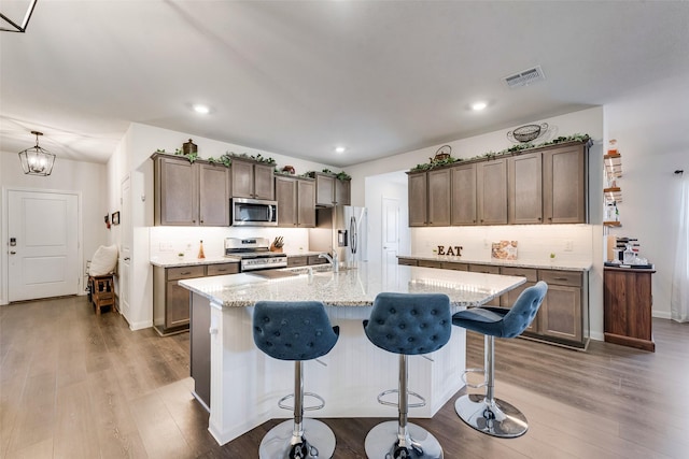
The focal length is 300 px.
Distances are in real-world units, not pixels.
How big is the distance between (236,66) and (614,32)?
291cm

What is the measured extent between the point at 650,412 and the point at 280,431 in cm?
261

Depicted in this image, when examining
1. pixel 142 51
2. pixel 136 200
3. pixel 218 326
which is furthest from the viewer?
pixel 136 200

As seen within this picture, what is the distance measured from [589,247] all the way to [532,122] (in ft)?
5.62

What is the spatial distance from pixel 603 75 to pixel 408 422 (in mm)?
3396

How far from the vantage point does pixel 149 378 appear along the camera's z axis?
2.65 meters

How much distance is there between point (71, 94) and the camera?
3.13 m

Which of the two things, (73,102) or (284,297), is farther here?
(73,102)

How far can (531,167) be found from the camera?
3756 millimetres

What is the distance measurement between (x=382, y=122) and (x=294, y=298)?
2.94 meters

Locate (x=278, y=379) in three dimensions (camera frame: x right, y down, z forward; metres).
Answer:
(-0.45, 1.03, 2.05)

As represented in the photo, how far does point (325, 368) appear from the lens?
2.10 metres

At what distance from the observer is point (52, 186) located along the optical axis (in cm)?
575

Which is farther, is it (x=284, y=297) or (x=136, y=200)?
(x=136, y=200)

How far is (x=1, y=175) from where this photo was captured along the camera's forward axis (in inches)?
208

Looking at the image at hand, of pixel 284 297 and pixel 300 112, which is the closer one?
pixel 284 297

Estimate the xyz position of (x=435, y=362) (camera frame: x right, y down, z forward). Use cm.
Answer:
(64, 94, 212)

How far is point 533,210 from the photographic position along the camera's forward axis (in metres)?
3.76

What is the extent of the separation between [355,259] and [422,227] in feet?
4.61

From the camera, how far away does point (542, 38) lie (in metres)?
2.20

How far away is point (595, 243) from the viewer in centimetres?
351

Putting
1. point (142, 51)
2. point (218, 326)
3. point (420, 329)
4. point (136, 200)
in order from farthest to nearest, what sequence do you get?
point (136, 200) → point (142, 51) → point (218, 326) → point (420, 329)

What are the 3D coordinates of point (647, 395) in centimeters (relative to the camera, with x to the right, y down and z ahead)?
(239, 131, 237)
